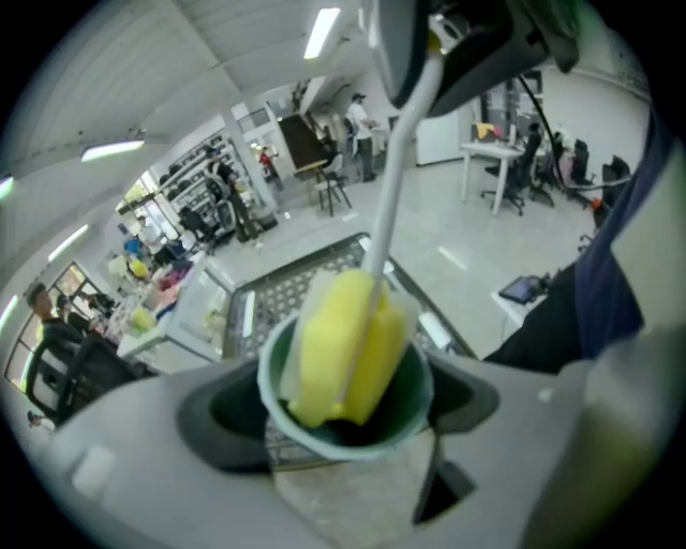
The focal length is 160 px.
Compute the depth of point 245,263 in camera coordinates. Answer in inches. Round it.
It's 82in away.

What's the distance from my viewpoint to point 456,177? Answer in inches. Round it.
I'd say 96in.

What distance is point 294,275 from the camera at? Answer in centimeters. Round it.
About 58cm.

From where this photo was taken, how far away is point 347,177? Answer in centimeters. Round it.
I'd estimate 330cm.

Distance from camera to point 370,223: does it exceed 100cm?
Yes

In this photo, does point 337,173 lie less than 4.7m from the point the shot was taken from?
Yes

